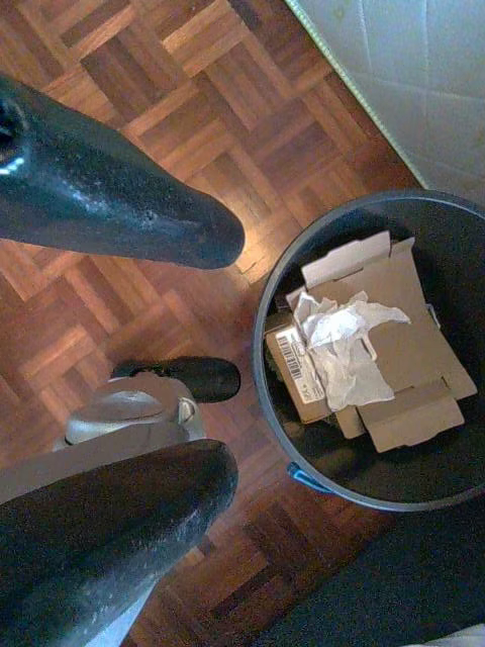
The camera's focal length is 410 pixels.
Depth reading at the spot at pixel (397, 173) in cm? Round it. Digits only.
68

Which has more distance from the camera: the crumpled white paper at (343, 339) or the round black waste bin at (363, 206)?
crumpled white paper

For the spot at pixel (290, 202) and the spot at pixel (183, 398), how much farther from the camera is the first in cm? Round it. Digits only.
28

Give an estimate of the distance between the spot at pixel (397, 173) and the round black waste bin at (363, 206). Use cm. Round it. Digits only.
35

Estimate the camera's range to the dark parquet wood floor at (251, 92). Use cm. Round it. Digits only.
66

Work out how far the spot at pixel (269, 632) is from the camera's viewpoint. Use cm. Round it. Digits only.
63

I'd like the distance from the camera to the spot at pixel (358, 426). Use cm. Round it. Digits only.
49

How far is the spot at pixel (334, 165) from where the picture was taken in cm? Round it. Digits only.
67

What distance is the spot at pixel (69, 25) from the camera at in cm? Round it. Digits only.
64

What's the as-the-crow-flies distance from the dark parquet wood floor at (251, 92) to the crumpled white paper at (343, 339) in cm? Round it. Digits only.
44

